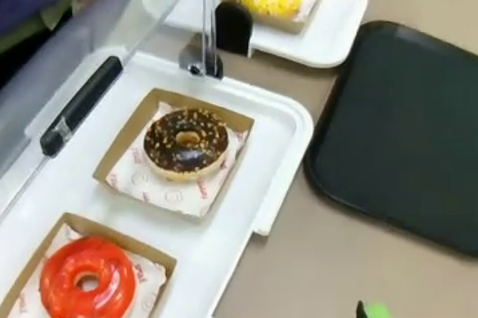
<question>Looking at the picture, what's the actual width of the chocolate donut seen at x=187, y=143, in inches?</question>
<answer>3.6 in</answer>
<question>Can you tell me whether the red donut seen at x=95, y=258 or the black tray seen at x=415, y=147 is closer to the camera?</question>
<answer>The red donut</answer>
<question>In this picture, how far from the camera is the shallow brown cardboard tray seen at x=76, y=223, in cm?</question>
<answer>48.1 cm</answer>
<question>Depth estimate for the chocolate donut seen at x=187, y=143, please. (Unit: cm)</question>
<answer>53.1 cm</answer>
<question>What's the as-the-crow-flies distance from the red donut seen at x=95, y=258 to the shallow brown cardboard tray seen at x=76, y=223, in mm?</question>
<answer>54 mm</answer>
